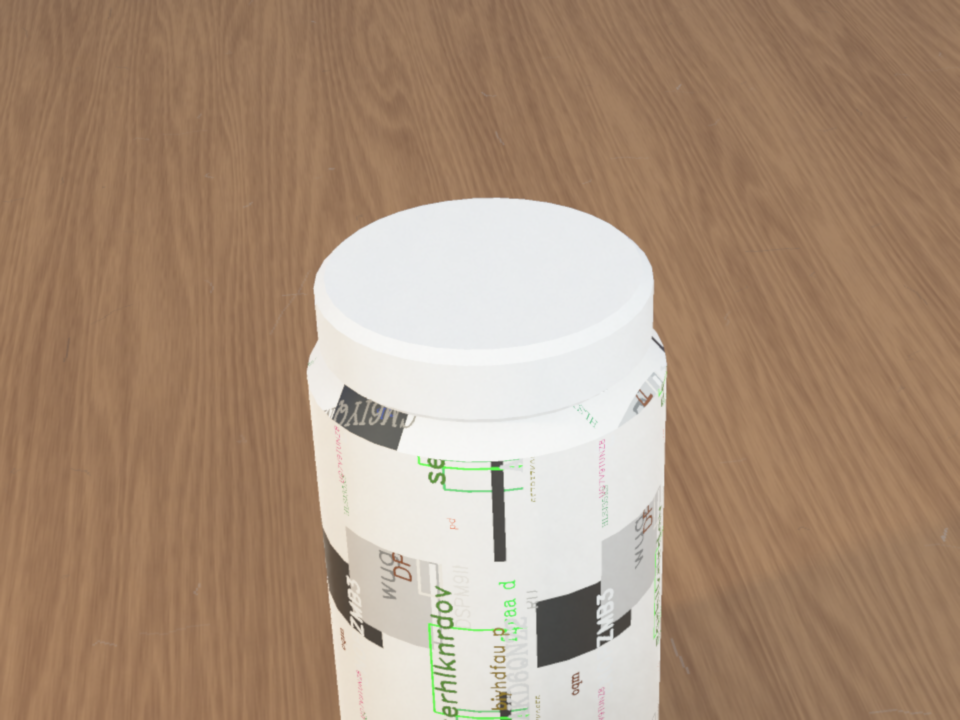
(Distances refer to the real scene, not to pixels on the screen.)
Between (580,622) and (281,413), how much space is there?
210mm

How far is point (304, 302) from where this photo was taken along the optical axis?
0.590 metres

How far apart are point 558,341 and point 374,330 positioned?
3.3 cm

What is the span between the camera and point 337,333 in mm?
322

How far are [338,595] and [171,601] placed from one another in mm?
115

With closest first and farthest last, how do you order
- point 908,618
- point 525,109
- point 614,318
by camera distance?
1. point 614,318
2. point 908,618
3. point 525,109

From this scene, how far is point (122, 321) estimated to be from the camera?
583mm

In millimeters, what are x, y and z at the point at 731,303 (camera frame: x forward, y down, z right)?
(579, -18, 81)

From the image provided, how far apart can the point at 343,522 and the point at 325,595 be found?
122 millimetres

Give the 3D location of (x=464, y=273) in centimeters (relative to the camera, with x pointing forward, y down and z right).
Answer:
(33.4, -1.6, -0.3)

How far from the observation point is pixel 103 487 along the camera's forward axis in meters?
0.503

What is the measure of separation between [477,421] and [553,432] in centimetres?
1.4

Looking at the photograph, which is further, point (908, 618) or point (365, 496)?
point (908, 618)

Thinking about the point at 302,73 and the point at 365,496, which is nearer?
the point at 365,496

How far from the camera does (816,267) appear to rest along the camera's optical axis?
59.8 cm

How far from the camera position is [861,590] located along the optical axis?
0.452 metres

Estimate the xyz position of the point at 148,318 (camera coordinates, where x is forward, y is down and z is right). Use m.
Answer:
(0.584, -0.013, -0.108)

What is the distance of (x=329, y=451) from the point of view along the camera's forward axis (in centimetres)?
33.6

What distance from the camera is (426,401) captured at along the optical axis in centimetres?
31.5

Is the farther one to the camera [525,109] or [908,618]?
[525,109]

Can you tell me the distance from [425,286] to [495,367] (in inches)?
1.11

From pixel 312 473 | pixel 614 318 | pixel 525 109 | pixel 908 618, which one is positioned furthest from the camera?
pixel 525 109

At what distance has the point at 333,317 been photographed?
1.062ft
